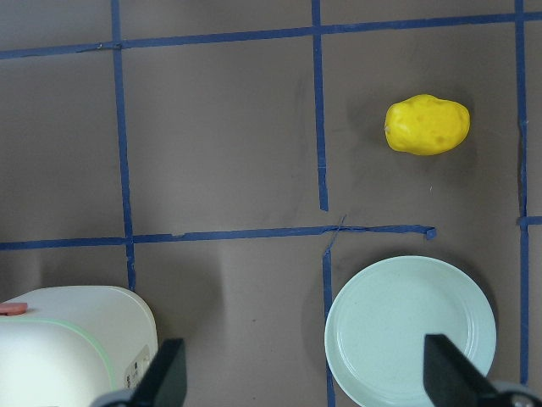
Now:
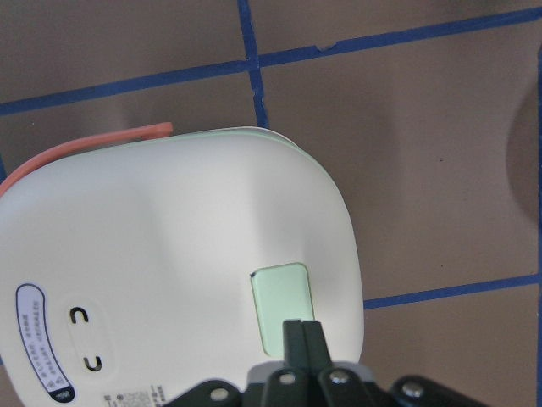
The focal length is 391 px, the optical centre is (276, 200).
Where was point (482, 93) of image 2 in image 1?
[283, 278]
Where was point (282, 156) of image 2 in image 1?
[63, 343]
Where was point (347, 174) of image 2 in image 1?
[187, 322]
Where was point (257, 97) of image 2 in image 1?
[129, 262]
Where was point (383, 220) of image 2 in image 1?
[211, 358]
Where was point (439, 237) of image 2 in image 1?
[252, 377]
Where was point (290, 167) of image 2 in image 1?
[65, 351]
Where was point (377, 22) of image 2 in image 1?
[212, 224]
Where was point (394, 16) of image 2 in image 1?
[224, 221]
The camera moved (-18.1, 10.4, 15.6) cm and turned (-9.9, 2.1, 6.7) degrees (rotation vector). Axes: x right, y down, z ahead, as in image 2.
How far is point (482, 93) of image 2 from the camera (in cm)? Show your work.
Same point in image 1: (283, 278)
Lens distortion: small
Corrected for the turn = (283, 278) rotated by (9.9, -2.1, -6.7) degrees = (274, 209)
Shift in x = 274 - 482 = -208 px
Pixels from centre = 274 - 276 = -2 px
Depth = (focal length * move right - pixels from centre * move ahead) / shift = (391 * (-18.1) - (-2) * 15.6) / (-208) = (-7077.1 - (-31.2)) / (-208) = -7045.9 / (-208) = 33.9 cm
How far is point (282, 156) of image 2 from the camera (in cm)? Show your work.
Same point in image 1: (63, 343)
Lens distortion: small
Corrected for the turn = (63, 343) rotated by (9.9, -2.1, -6.7) degrees = (70, 296)
Shift in x = 70 - 282 = -212 px
Pixels from centre = 70 - 276 = -206 px
Depth = (focal length * move right - pixels from centre * move ahead) / shift = (391 * (-18.1) - (-206) * 15.6) / (-212) = (-7077.1 - (-3213.6)) / (-212) = -3863.5 / (-212) = 18.2 cm
